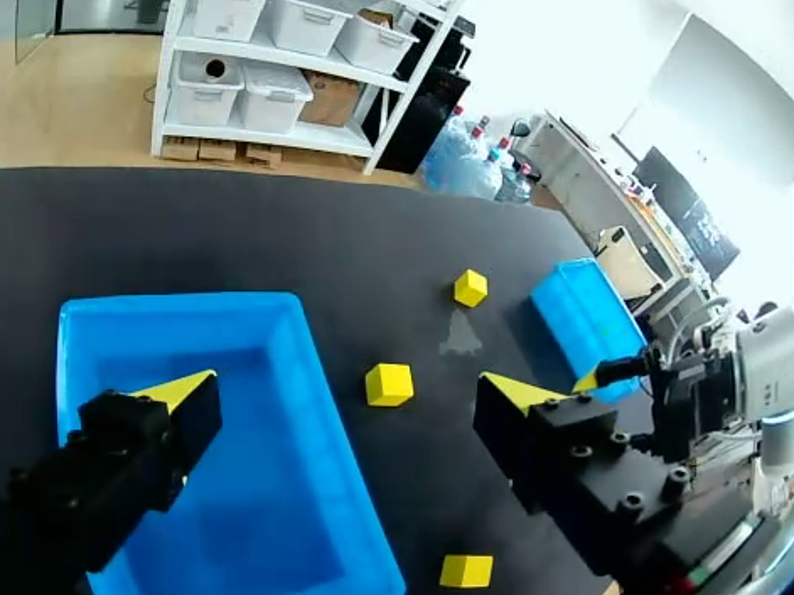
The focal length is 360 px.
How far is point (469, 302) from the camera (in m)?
0.42
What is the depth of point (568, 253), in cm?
69.4
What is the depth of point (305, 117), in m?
1.68
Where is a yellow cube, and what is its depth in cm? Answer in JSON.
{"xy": [388, 383], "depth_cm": 28.3}
